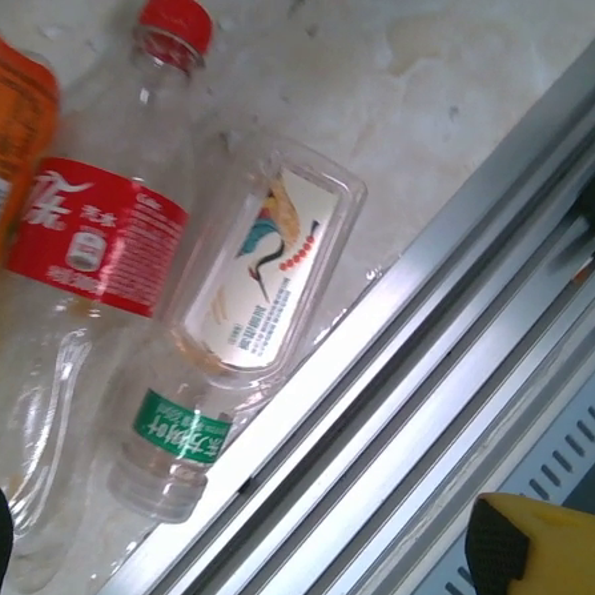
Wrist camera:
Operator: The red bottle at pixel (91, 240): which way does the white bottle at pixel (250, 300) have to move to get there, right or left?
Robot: left
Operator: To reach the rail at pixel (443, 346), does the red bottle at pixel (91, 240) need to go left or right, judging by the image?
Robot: right
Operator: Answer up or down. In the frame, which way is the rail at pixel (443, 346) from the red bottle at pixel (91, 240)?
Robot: down
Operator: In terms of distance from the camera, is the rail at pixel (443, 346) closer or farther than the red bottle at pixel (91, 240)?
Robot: farther
